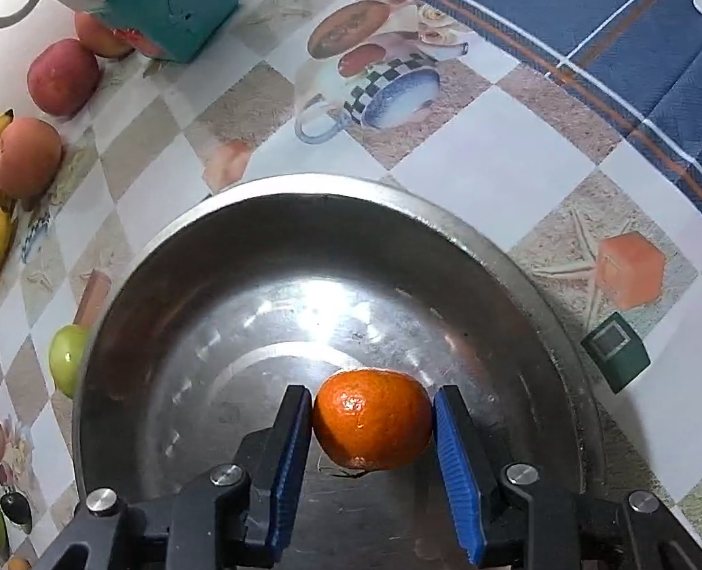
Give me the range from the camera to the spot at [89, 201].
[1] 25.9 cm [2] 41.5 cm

1

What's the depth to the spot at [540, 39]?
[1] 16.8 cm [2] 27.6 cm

1

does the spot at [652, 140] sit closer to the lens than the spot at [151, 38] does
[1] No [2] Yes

2

